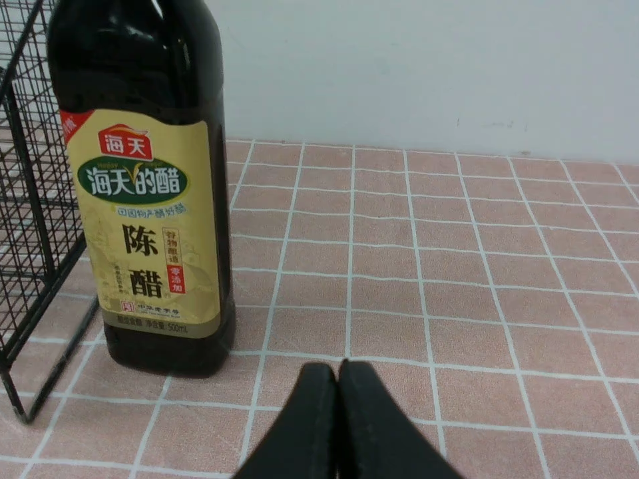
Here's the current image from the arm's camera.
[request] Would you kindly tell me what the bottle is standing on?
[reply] The bottle is standing on a pinkish tiled surface with pale grout lines.
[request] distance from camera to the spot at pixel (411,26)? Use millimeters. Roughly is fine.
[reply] about 524 millimeters
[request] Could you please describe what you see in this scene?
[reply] A dark bottle with a yellow label stands on the left of a pinkish tiled surface, close to a black wire mesh frame. The rest of the tiled surface is mostly empty, with a plain pale wall behind it. Dark gripper tips are visible at the bottom of the photo.
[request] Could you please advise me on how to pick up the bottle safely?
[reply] Please grip the bottle firmly around its body and keep it upright as you lift it.
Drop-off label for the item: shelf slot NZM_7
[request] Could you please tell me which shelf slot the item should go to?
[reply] The item should go to shelf slot NZM_7.
